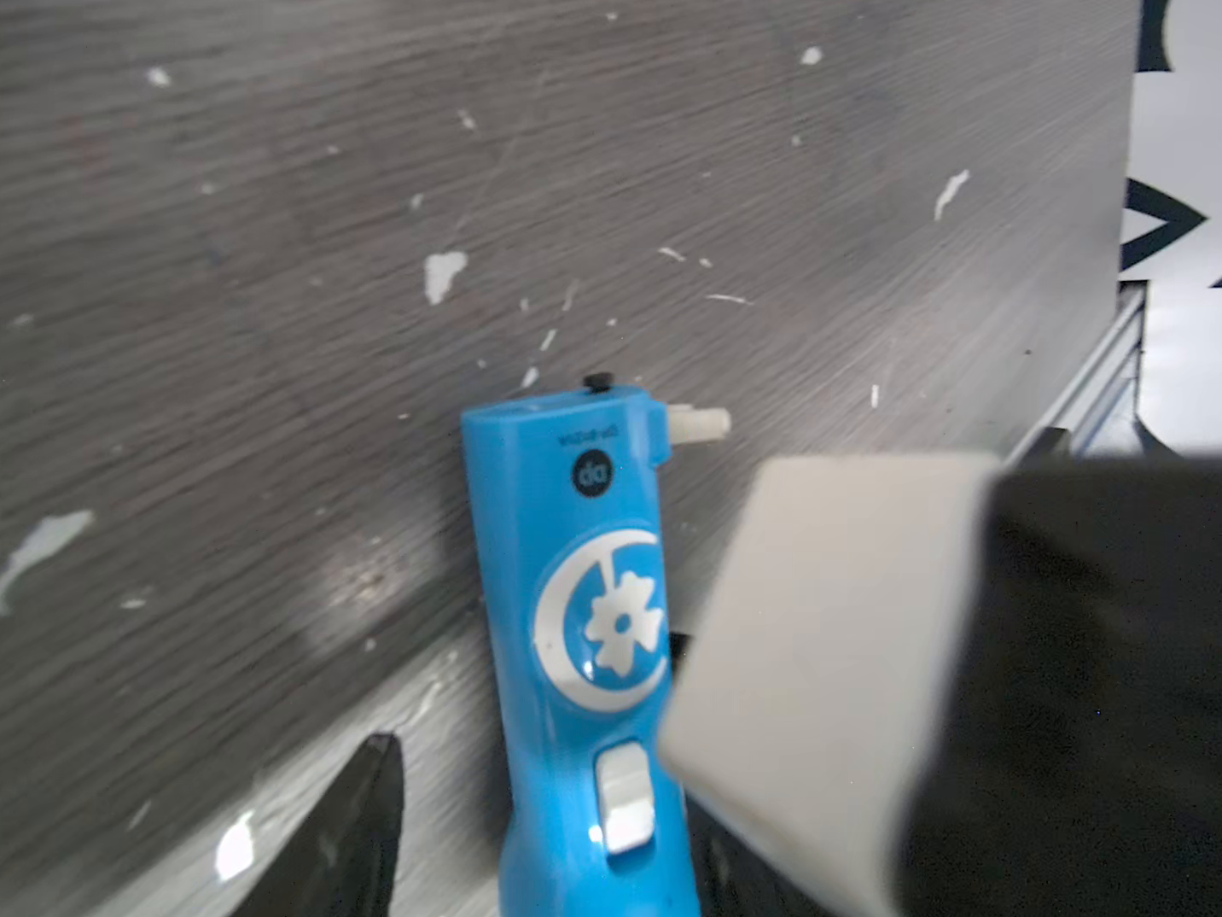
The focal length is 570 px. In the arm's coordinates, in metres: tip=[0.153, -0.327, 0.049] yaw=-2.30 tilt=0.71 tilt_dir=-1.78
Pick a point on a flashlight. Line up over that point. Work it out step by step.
Flashlight: pixel (576, 662)
Going straight down, the gripper lands at: (525, 757)
Gap right in the image ≈ 0.007 m
Gap up in the image ≈ 0.016 m
Image right, in the arm's axes = (cos(yaw), sin(yaw)) = (cos(-2.30), sin(-2.30)) = (-0.666, -0.746)
Image up, in the arm's axes = (-sin(yaw), cos(yaw)) = (0.746, -0.666)
Move = gap right × image right + gap up × image up = 0.007 × (-0.666, -0.746) + 0.016 × (0.746, -0.666) = (0.007, -0.016) m
New position = tip + move = (0.153, -0.327) + (0.007, -0.016) = (0.160, -0.343) m
Length of the move = √(0.007² + (-0.016)²) = 0.017 m
Already lined up (within 0.02 m)? 0.017 < 0.02, so yes
